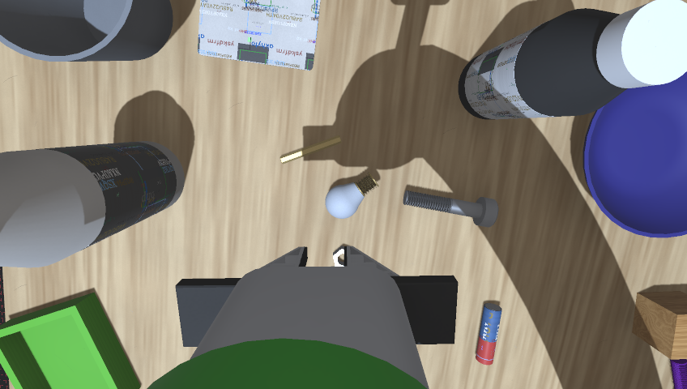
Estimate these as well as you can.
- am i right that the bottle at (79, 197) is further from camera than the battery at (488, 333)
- No
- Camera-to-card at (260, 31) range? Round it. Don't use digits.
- Twenty-seven centimetres
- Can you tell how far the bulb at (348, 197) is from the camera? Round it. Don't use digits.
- Twenty-seven centimetres
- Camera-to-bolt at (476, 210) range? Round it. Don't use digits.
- Twenty-eight centimetres
